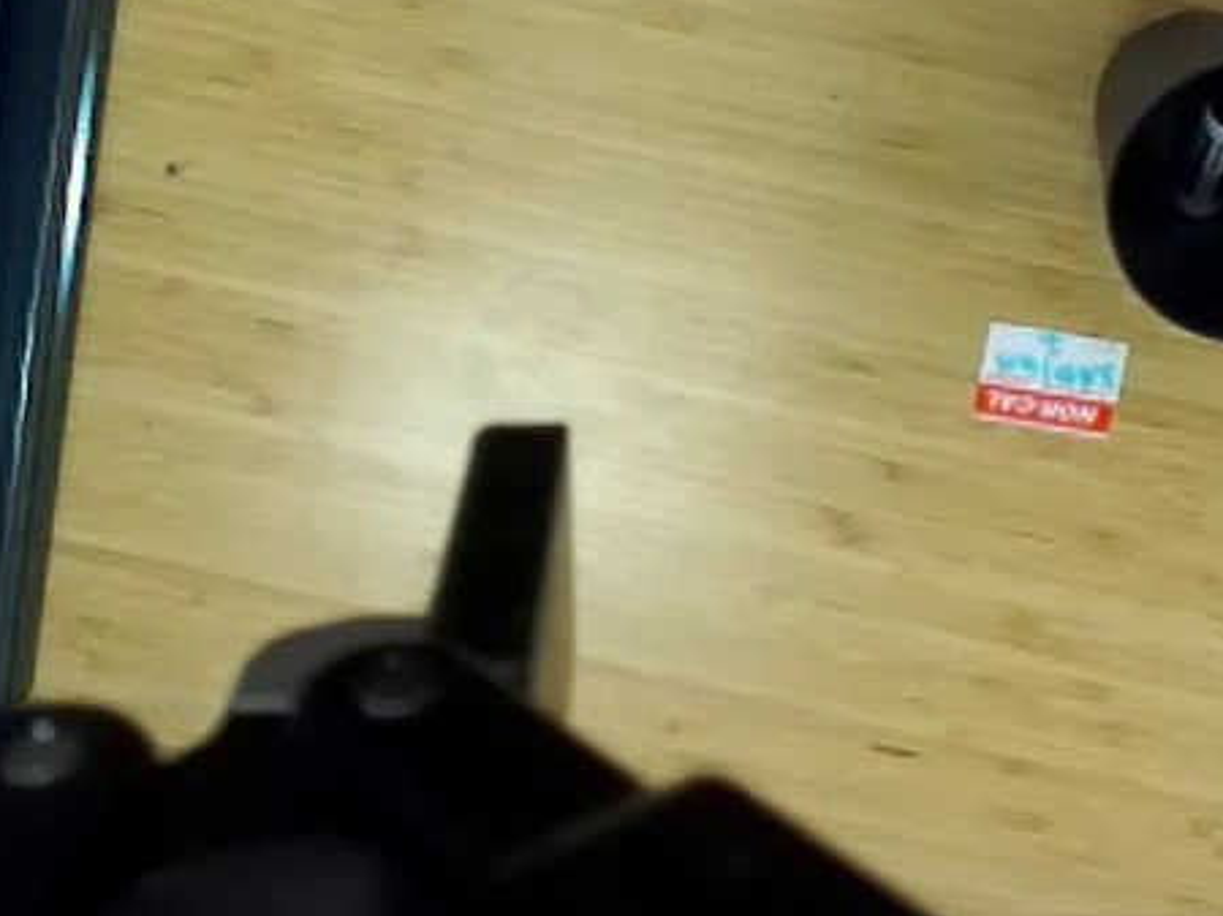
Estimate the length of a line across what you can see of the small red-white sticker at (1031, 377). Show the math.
Actual size ≈ 5.3 cm
Opposite edges: (980, 368), (1119, 393)
Apparent size = sqrt((1119 - 980)^2 + (393 - 368)^2) = 141 px
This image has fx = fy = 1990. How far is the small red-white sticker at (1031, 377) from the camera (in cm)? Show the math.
Distance = focal length * actual size / apparent size = 1990 * 5.3 / 141 = 74.8 cm
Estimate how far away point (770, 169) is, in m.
0.726
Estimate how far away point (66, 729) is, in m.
0.107
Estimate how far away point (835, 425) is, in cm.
75.6
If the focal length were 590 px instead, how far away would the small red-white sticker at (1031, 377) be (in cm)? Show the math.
Distance = focal length * actual size / apparent size = 590 * 5.3 / 141 = 22.2 cm
